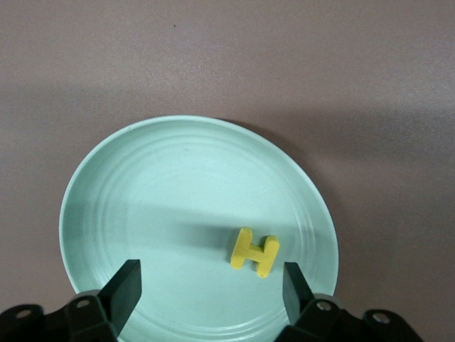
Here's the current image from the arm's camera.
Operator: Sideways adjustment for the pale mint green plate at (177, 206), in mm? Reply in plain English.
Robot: For the fingers to line up with the pale mint green plate at (177, 206), the hand should shift 30 millimetres left.
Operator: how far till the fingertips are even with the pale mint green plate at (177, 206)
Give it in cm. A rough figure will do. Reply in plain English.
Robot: The pale mint green plate at (177, 206) lies ahead of the gripper tips, along the gripper axis, by 5 centimetres.
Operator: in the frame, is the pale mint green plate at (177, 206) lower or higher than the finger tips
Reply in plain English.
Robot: The pale mint green plate at (177, 206) is higher in the frame.
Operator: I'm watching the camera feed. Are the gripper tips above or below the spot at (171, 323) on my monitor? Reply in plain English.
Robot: In the photo, the gripper tips are above the spot at (171, 323).
